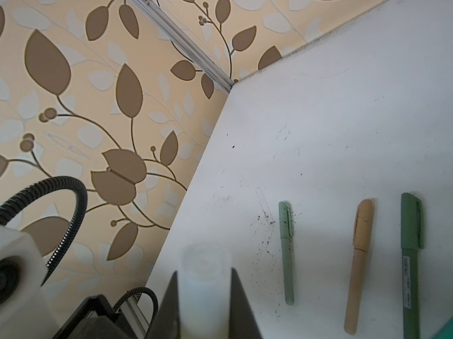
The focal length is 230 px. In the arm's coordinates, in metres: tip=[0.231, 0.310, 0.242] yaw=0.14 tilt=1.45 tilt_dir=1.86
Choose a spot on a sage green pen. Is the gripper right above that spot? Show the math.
Sage green pen: at (287, 255)
Spot straight below the gripper: below the picture
Gap right in the picture ≈ -0.075 m
Gap up in the picture ≈ 0.132 m
Picture right, in the arm's axes = (cos(yaw), sin(yaw)) = (cos(0.14), sin(0.14)) = (0.990, 0.140)
Picture up, in the arm's axes = (-sin(yaw), cos(yaw)) = (-0.140, 0.990)
Move = gap right × picture right + gap up × picture up = -0.075 × (0.990, 0.140) + 0.132 × (-0.140, 0.990) = (-0.093, 0.120) m
New position = tip + move = (0.231, 0.310) + (-0.093, 0.120) = (0.138, 0.430) m
Length of the move = √((-0.093)² + 0.120²) = 0.152 m
Lined up (within 0.02 m)? 0.152 ≥ 0.02, so no
